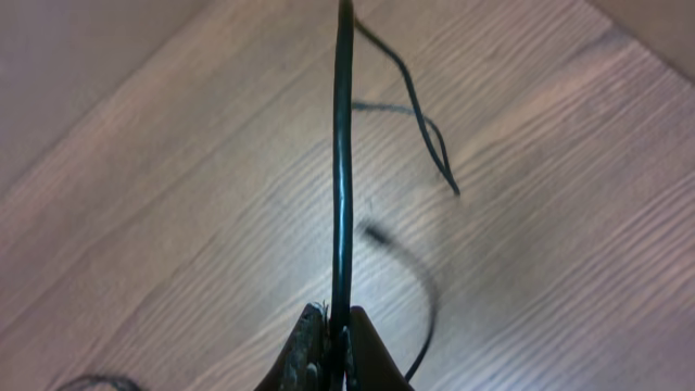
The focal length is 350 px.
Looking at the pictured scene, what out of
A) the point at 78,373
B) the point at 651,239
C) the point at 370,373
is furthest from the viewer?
the point at 78,373

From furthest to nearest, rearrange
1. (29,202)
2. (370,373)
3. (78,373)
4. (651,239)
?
1. (29,202)
2. (78,373)
3. (651,239)
4. (370,373)

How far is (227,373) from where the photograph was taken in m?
0.402

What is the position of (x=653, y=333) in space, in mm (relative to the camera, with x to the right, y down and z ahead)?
(301, 137, 340)

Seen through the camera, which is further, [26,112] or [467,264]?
[26,112]

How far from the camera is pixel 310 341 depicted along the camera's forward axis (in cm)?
7.1

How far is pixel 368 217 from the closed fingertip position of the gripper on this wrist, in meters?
0.308

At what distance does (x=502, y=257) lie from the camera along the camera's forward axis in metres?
0.372

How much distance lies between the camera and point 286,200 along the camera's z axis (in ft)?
1.375

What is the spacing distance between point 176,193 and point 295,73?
0.701ft

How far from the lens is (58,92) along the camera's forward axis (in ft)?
1.453

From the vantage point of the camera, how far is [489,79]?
0.398 m

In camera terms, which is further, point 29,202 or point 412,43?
point 29,202

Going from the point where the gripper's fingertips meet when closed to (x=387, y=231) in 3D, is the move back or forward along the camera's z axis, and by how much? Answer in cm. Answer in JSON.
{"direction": "forward", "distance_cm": 30.1}

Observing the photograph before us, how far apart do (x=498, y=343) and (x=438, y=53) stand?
32.7 centimetres

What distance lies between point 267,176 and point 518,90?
0.998ft

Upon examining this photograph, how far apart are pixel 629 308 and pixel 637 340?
0.098ft

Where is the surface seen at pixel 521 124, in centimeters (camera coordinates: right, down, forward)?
(19.5, -7.7, 38.6)

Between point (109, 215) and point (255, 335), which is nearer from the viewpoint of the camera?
point (255, 335)

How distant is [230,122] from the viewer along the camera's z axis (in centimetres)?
44.5

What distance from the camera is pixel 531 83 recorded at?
38.9 centimetres

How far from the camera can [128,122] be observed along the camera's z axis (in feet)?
1.543

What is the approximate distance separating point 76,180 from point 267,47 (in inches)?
12.36

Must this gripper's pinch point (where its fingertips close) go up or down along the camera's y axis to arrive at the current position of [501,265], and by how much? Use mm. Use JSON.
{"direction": "down", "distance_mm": 41}

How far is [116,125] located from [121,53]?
0.093 meters

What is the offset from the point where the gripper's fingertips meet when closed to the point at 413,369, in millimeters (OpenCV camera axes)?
(73, 151, 276)

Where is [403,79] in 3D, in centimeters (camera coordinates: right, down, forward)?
(7.0, -13.5, 41.6)
